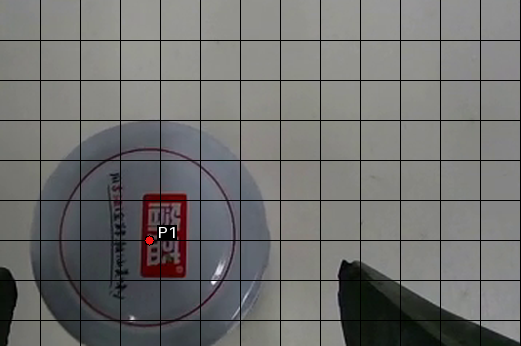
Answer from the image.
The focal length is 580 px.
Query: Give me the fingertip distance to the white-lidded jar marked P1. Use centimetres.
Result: 1.5 cm
